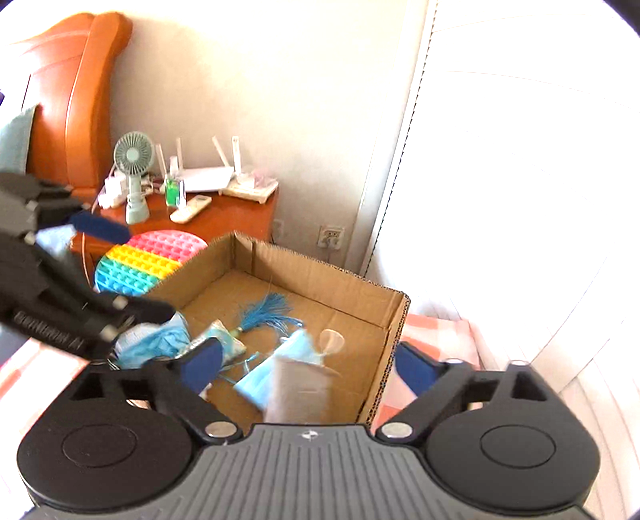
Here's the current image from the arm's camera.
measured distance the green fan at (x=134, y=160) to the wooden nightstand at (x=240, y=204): 304 mm
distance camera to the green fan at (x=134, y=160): 561 mm
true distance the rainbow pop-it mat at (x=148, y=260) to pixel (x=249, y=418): 301 mm
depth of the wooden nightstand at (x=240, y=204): 758 mm
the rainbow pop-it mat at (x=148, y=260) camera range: 422 mm
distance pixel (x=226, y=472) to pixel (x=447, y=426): 47 mm
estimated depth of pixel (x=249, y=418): 259 mm
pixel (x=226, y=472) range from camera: 43 mm
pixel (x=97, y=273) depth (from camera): 379 mm
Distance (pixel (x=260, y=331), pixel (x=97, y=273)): 281 mm
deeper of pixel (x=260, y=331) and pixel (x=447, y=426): pixel (x=260, y=331)
